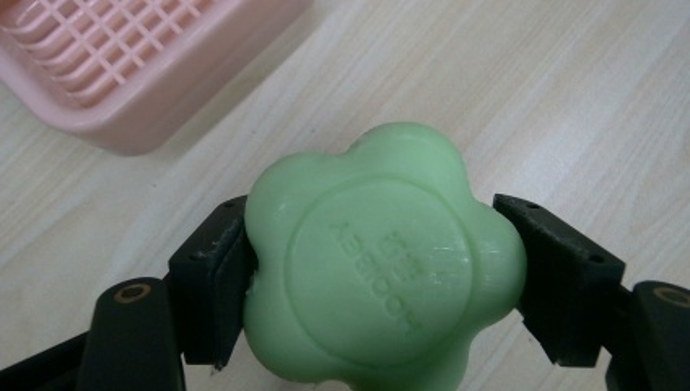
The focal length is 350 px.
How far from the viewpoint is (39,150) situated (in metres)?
0.149

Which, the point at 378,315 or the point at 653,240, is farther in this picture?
the point at 653,240

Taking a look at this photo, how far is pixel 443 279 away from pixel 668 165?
157mm

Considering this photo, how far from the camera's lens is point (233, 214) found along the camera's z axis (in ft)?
0.270

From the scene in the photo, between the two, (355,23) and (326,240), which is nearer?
(326,240)

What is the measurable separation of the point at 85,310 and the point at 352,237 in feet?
0.453

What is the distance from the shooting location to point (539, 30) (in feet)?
0.525

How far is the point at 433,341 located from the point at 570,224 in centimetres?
11.8

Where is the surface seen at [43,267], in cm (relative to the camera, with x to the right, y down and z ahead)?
(-12.5, 3.0, 14.5)

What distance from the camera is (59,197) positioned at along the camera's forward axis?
0.484ft

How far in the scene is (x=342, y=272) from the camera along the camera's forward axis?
0.230ft

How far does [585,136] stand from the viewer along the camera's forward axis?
0.515 ft

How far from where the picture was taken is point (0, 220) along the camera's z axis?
0.146 m

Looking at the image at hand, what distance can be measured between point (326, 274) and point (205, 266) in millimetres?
23

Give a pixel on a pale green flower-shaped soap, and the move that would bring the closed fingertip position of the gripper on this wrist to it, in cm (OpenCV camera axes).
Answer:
(383, 261), offset (-0.2, 0.5, -4.4)

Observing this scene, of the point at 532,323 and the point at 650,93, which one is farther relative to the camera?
the point at 650,93

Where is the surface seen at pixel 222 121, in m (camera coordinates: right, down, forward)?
(-0.053, -0.032, 0.152)

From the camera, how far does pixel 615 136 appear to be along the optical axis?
0.158m
